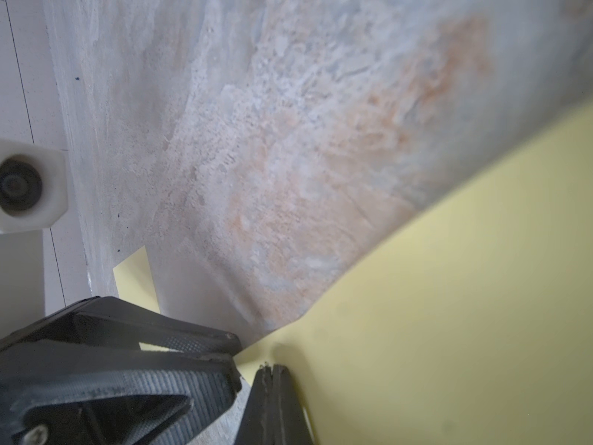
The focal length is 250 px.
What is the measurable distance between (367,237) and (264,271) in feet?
0.147

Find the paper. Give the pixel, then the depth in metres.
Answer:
[465,308], 0.054 metres

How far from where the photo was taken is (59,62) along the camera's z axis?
348 mm

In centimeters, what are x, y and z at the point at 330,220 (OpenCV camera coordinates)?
(0.9, 0.0, 7.5)

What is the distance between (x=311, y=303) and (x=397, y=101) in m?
0.058

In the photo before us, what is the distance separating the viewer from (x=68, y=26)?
0.910 ft

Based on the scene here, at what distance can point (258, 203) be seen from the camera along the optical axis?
0.094 meters

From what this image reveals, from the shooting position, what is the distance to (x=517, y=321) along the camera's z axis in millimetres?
50

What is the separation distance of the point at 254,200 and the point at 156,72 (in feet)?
0.343

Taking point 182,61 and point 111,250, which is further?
point 111,250

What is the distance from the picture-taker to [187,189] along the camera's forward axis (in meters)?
0.131

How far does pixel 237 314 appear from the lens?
0.113 metres

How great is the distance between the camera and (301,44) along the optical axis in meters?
0.074

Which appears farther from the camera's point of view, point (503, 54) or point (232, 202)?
point (232, 202)

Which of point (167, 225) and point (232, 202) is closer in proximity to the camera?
point (232, 202)

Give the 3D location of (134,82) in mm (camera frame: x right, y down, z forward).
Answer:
(-110, -88, 162)

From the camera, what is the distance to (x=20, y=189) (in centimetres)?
8.2

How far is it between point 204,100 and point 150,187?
0.089m
